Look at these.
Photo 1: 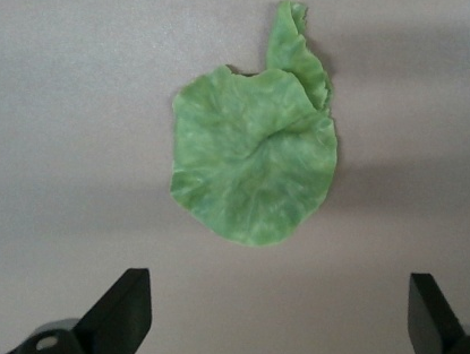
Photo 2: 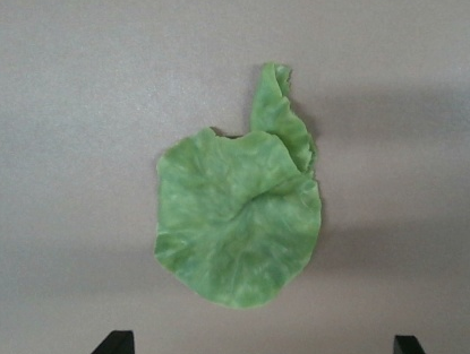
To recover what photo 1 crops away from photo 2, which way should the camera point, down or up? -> Up
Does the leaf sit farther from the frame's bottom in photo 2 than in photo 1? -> No
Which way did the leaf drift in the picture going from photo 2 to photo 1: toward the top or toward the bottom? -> Toward the top
